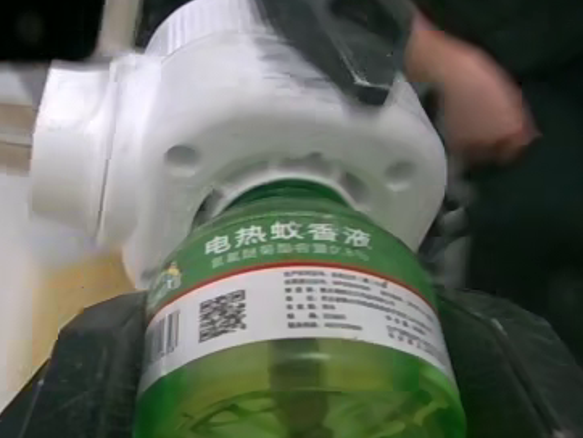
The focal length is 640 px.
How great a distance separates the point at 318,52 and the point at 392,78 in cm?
1.3

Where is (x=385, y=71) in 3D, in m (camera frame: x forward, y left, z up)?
(0.100, -0.014, 0.022)

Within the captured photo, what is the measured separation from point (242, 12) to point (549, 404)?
0.083m

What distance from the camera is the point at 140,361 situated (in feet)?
0.252

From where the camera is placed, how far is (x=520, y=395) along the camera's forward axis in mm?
67

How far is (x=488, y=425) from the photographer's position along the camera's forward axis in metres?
0.072

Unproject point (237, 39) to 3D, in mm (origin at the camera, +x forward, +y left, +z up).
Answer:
(107, 9, 30)

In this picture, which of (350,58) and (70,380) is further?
(350,58)

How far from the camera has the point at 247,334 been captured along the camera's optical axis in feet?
0.225

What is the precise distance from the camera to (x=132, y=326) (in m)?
0.079

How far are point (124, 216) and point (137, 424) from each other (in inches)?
1.81

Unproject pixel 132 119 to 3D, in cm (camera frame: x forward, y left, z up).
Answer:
(10.6, 2.7, 1.7)

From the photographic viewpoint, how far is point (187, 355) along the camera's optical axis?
70 millimetres

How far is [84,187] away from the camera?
0.108 metres

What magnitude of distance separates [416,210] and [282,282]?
51mm

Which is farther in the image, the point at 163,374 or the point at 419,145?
the point at 419,145

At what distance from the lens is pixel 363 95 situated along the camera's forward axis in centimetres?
9.8

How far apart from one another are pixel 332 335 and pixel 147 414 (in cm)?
2.4

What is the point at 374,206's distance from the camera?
115mm

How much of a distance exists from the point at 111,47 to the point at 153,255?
3.55 inches

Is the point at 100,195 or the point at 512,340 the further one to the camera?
the point at 100,195
